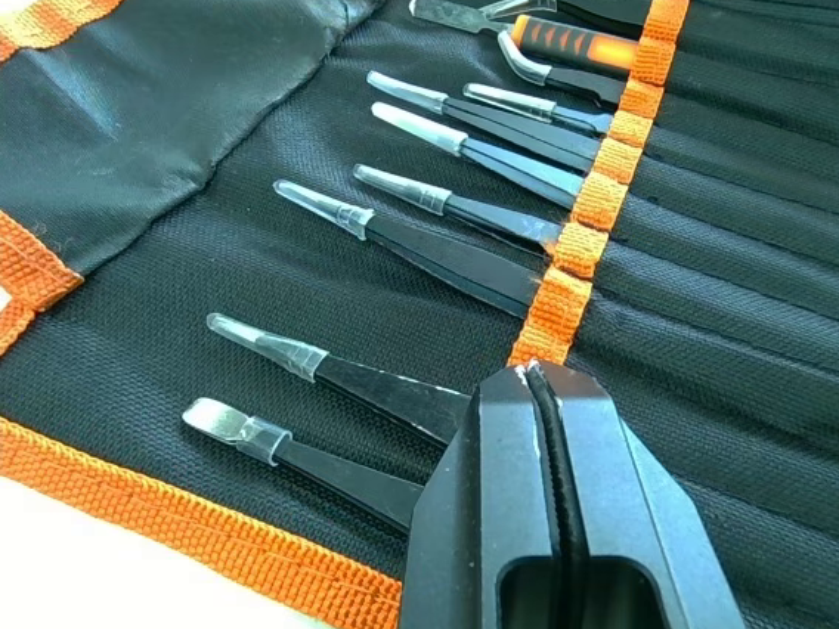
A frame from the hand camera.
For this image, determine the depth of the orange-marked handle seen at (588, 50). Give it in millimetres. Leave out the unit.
172

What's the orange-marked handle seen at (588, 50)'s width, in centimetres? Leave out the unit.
1.2

